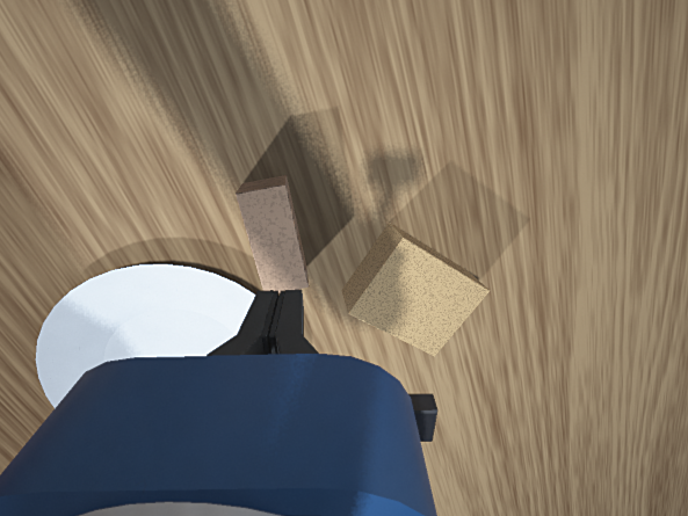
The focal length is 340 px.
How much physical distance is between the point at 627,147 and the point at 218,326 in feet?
1.456

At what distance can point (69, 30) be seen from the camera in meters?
0.245

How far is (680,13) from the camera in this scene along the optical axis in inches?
11.93

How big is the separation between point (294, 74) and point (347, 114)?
5.3 cm

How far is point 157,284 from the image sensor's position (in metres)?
0.315

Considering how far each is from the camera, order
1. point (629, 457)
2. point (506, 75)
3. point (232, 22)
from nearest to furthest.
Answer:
1. point (232, 22)
2. point (506, 75)
3. point (629, 457)

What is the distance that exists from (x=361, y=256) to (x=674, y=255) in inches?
14.38

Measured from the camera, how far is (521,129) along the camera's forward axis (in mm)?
322

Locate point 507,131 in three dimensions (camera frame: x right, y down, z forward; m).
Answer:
(0.150, -0.117, 0.321)

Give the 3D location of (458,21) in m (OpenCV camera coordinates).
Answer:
(0.093, -0.192, 0.280)

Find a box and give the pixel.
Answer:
(273, 233)

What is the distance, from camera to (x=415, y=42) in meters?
0.281

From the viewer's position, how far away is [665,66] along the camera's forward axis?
0.319 meters

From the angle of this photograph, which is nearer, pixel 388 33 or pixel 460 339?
pixel 388 33

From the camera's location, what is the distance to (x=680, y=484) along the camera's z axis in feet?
1.947

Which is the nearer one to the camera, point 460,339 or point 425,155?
point 425,155

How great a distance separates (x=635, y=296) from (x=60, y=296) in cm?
62.3

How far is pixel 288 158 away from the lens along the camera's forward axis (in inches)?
11.87
